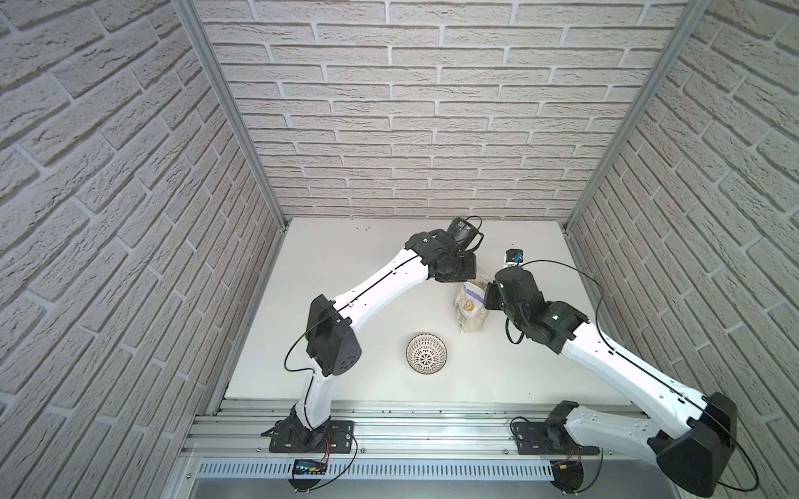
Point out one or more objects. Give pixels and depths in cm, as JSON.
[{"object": "patterned breakfast bowl", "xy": [426, 353], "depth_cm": 87.9}, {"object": "right controller board round", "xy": [568, 475], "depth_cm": 70.3}, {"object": "left controller board green", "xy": [302, 467], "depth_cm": 73.3}, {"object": "perforated cable duct", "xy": [279, 469], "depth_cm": 71.2}]
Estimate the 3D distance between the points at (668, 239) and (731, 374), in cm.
32.9
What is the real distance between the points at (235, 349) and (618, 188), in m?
1.333
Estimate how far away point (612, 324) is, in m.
1.001
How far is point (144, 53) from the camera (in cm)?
60.5
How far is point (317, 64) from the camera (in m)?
0.810
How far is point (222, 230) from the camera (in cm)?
87.0
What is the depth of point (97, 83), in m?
0.511
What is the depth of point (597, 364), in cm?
48.2
